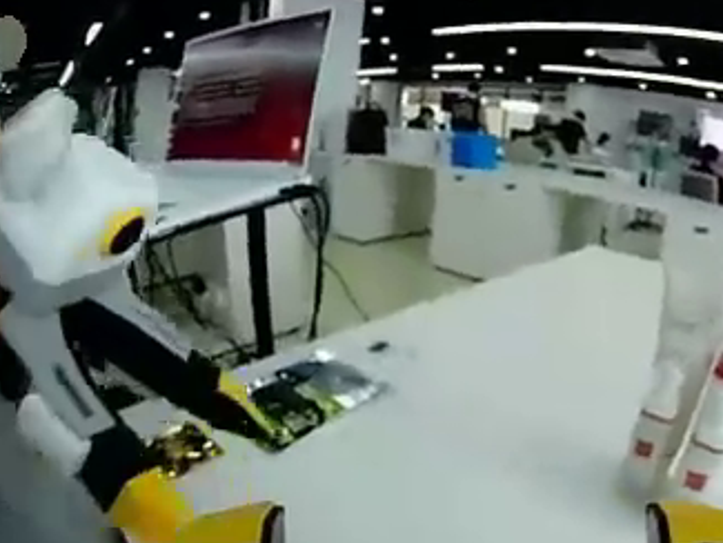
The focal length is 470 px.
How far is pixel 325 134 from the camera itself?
422.2cm

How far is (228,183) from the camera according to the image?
23.33 inches

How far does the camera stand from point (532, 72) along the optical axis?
4869 millimetres

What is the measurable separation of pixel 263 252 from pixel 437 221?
2.45 metres

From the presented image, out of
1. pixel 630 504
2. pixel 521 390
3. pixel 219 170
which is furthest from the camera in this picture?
pixel 219 170

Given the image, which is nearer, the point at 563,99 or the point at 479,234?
the point at 479,234

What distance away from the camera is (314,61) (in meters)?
0.58

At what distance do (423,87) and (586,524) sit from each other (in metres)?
5.31

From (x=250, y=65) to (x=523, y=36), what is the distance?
5135 millimetres

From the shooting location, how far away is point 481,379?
1.641 feet

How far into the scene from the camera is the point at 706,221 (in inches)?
79.38

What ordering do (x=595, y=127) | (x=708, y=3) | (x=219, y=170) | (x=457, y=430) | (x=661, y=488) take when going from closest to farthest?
(x=661, y=488), (x=457, y=430), (x=219, y=170), (x=708, y=3), (x=595, y=127)

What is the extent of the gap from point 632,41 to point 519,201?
134.70 inches

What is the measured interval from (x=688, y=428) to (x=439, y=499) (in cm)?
19.5

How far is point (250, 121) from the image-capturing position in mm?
647

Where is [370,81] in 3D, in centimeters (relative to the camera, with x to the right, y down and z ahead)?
(2.5, -217.9, 511.8)

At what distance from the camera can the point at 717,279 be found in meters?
0.25

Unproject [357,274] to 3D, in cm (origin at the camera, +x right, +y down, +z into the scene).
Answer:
(-3.1, 2.2, 320.7)

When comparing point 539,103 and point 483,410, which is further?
point 539,103

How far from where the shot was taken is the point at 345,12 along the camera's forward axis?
438.3 cm

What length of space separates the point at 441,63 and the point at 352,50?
118.2 centimetres

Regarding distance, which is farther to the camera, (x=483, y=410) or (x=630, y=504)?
(x=483, y=410)

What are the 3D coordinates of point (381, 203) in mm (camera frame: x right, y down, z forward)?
(155, -554, 3832)
